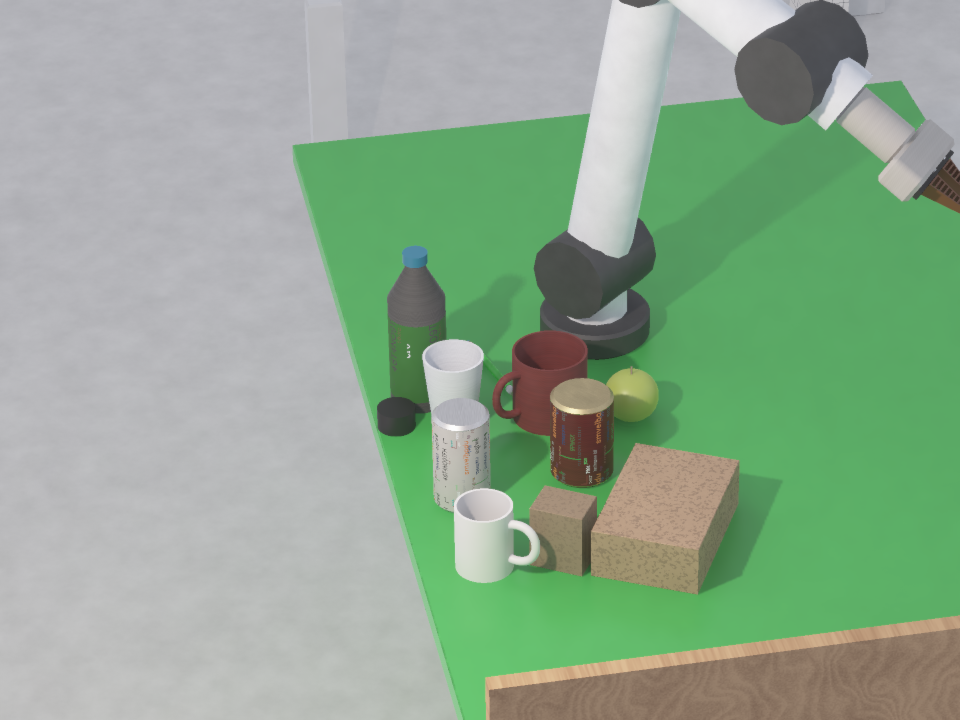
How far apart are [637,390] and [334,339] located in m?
1.537

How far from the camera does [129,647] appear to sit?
15.962 feet

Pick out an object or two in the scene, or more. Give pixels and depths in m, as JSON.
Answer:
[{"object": "mug", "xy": [540, 376], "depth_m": 4.039}, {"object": "bottle", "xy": [414, 326], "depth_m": 4.061}]

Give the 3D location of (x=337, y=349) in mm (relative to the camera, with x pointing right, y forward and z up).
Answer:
(-230, 5519, 17)

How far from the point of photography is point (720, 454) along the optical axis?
13.270ft

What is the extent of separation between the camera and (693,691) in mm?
3397

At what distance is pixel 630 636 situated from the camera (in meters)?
3.751

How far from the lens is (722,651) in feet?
11.130

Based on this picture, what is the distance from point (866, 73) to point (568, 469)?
0.580 meters

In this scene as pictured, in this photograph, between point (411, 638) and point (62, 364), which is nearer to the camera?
point (411, 638)

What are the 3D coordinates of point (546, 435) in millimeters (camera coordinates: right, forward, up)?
(79, 4083, -90)

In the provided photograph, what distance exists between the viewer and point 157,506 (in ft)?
16.919

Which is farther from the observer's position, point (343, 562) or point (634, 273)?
point (343, 562)

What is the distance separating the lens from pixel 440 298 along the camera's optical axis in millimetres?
4066

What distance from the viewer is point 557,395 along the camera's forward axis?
3.957 meters

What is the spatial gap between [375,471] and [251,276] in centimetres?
61.9

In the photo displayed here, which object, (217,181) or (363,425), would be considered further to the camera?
(217,181)

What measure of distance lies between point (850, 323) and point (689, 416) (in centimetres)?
29.5
